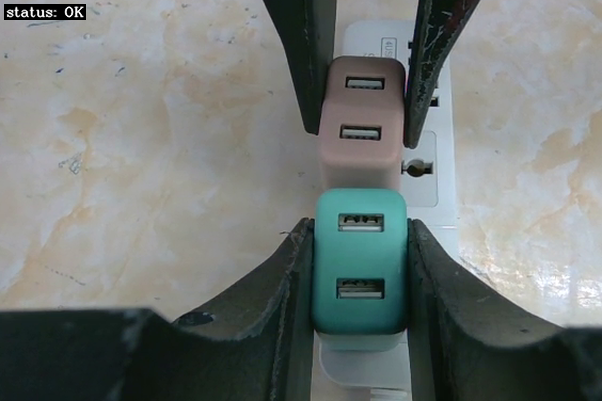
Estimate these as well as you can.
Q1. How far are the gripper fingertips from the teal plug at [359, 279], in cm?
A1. approximately 3.1 cm

